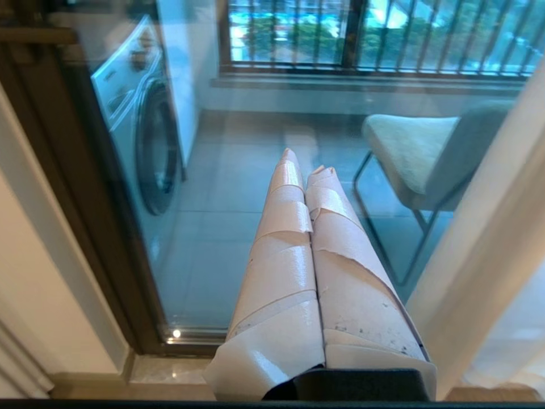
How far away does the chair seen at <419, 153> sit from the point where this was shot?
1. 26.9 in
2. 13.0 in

1. 26.9 in

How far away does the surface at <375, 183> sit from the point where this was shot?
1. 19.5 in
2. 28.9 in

2. 28.9 in

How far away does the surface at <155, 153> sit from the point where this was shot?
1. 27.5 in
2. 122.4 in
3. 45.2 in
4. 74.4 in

1. 27.5 in

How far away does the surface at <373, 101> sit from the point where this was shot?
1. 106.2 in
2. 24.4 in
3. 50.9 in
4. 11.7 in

2. 24.4 in

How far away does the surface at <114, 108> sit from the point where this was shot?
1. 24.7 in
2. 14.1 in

1. 24.7 in

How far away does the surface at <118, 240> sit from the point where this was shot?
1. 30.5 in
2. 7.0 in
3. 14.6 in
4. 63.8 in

1. 30.5 in

